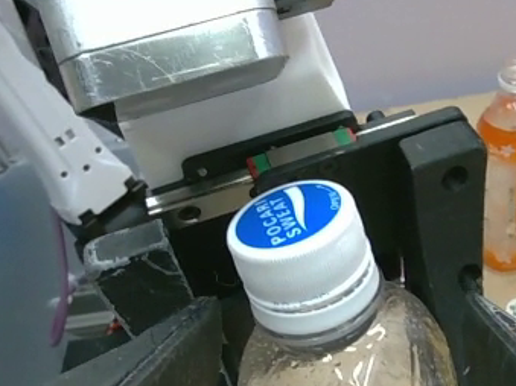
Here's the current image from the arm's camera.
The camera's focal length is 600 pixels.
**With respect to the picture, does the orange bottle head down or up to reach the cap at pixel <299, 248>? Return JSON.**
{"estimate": "down"}

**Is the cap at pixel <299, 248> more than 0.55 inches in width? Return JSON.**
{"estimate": true}

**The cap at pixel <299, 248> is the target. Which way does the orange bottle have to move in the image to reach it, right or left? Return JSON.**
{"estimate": "left"}

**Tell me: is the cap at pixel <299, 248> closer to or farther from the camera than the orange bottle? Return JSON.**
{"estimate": "closer"}

